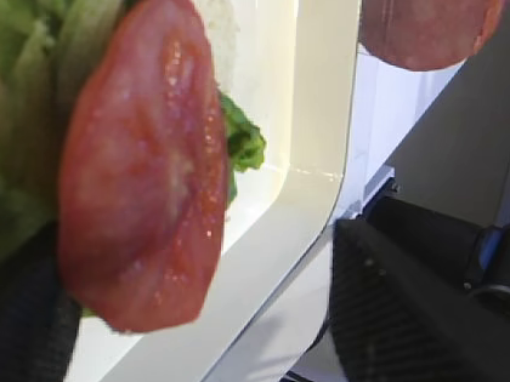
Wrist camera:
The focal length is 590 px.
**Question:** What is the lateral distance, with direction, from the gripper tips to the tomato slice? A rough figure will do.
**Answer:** 12 millimeters to the left

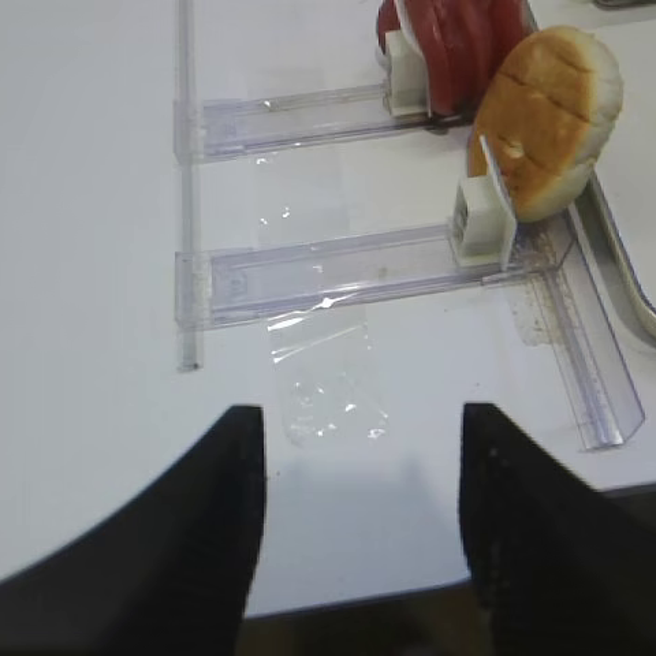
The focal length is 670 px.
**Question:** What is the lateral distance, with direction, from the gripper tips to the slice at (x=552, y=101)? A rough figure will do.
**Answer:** 83 millimeters to the right

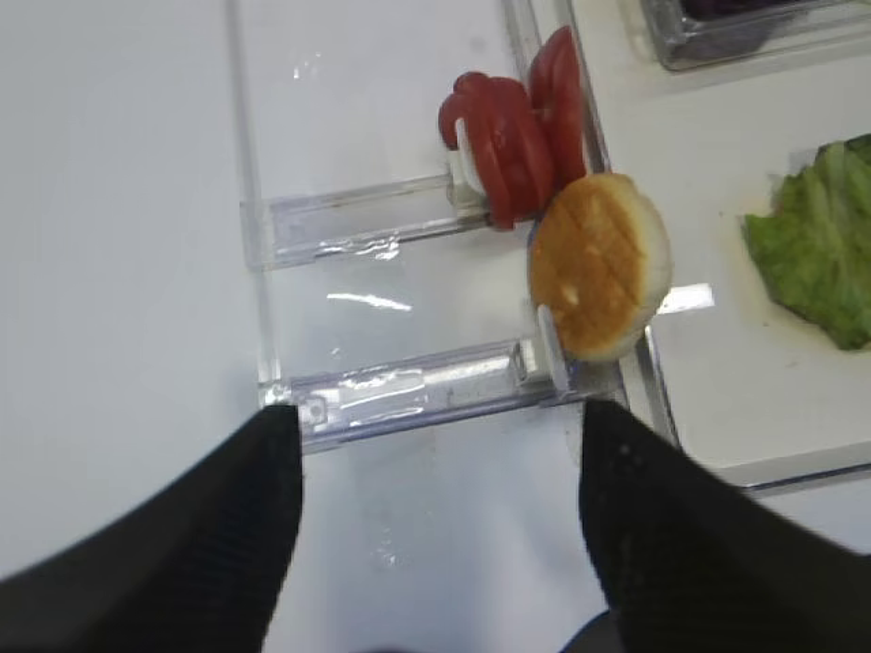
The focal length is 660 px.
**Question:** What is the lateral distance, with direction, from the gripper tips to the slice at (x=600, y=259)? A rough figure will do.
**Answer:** 76 millimeters to the right

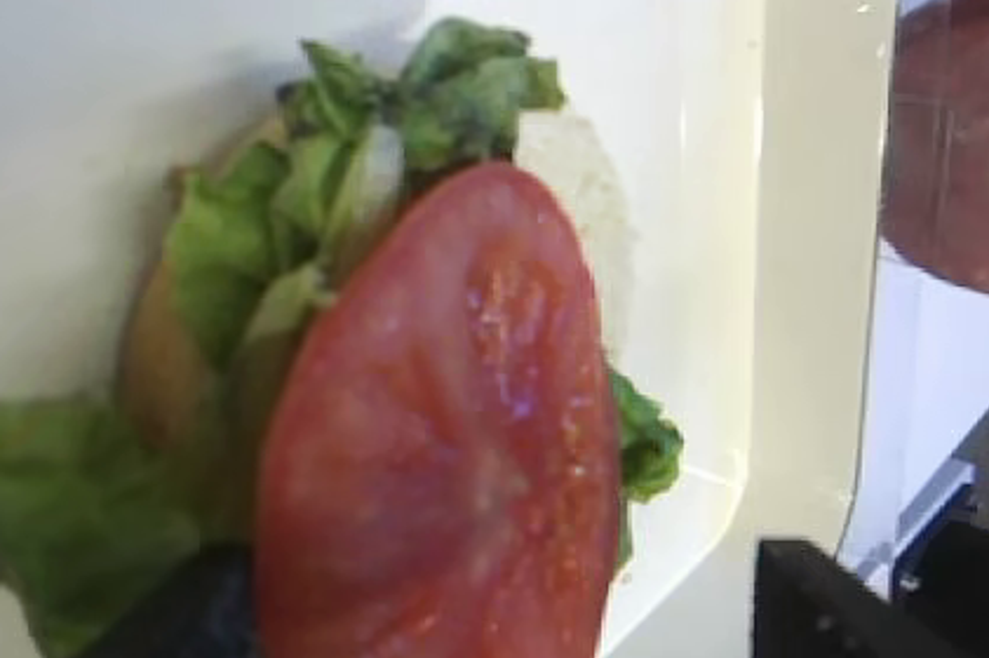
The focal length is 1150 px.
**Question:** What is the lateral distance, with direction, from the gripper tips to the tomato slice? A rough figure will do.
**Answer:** 8 millimeters to the left

